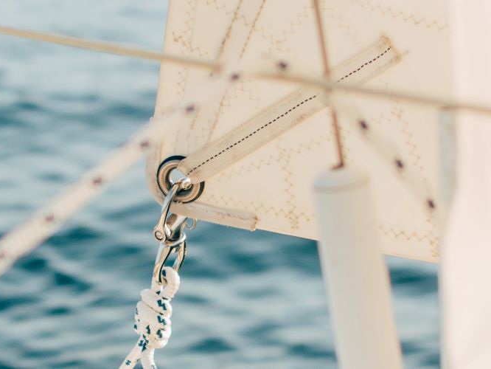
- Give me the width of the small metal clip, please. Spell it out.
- Three centimetres
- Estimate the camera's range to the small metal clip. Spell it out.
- Two hundred seven centimetres
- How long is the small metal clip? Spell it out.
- Ten centimetres
